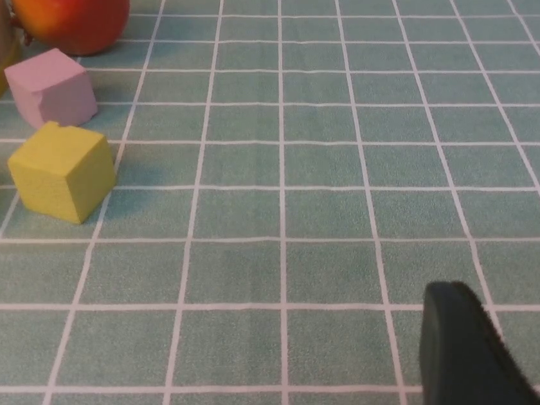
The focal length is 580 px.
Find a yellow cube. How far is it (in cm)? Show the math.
Pixel: (62, 172)
Endpoints: (11, 156), (113, 185)
Size in the image = √((113 - 11)² + (185 - 156)²) = 106 px
Actual size ≈ 5.4 cm
Distance from the camera = focal length × actual size / size in the image = 580 × 5.4 / 106 = 29.5 cm
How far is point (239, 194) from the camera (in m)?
0.328
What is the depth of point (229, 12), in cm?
48.2
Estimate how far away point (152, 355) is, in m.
0.255
